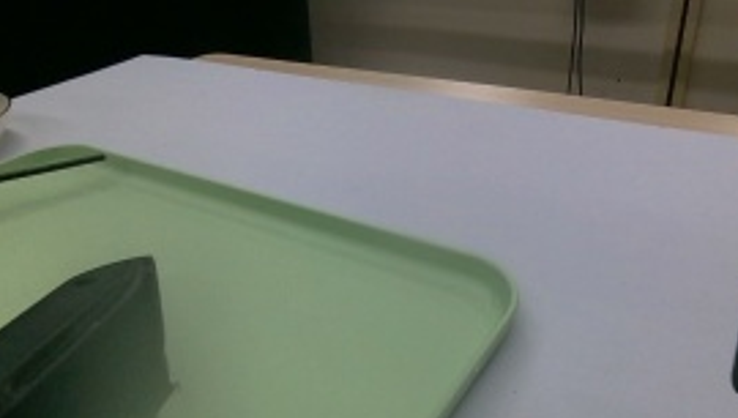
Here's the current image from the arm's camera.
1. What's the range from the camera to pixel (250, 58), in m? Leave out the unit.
0.826
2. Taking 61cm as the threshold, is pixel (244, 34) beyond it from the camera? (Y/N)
Y
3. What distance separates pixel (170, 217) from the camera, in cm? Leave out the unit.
35.2
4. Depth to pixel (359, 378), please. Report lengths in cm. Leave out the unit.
22.6
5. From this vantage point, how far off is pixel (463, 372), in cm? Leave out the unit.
21.2
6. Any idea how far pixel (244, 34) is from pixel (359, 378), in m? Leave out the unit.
1.316
